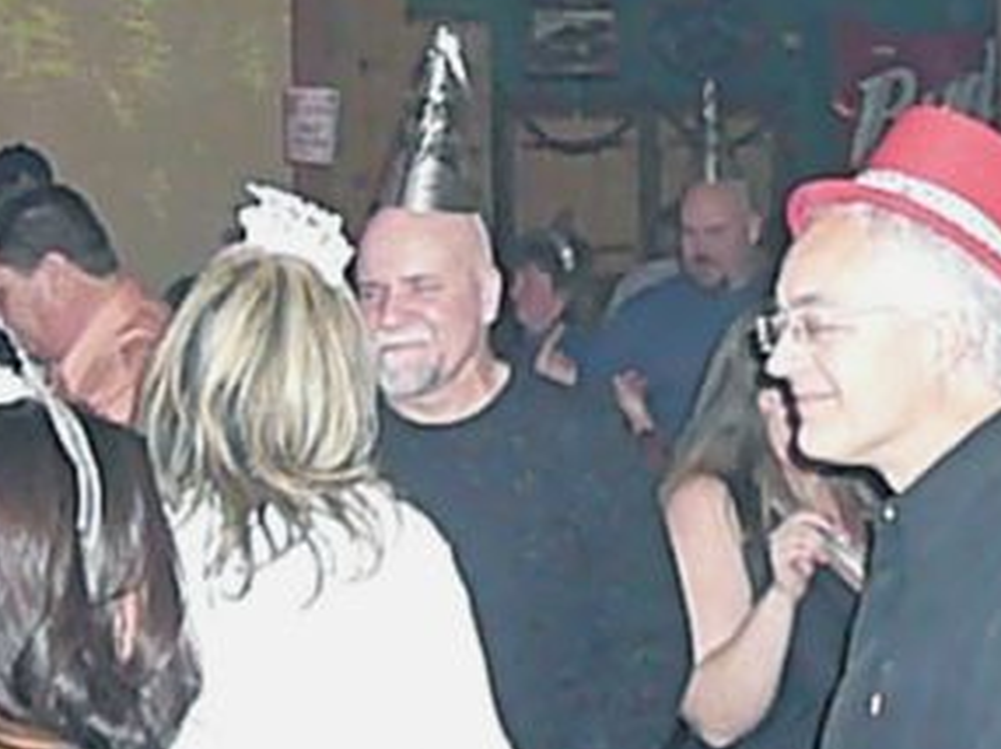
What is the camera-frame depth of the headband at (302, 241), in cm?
215.0
